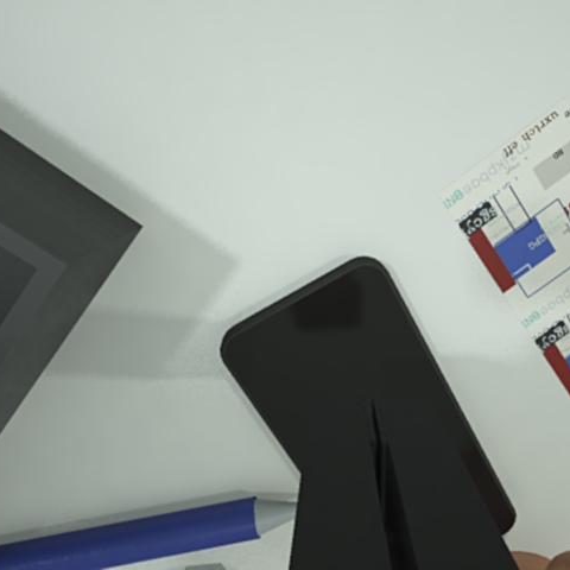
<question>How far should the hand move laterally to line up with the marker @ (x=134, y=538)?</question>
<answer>left: 88 millimetres</answer>
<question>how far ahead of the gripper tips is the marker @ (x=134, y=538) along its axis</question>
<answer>46 millimetres</answer>
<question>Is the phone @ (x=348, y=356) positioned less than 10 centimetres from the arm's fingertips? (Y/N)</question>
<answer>Y</answer>
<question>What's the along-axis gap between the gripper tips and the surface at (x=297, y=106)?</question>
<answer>47 millimetres</answer>
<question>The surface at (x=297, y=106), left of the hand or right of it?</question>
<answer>left</answer>
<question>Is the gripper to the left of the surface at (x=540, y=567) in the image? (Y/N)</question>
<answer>Y</answer>
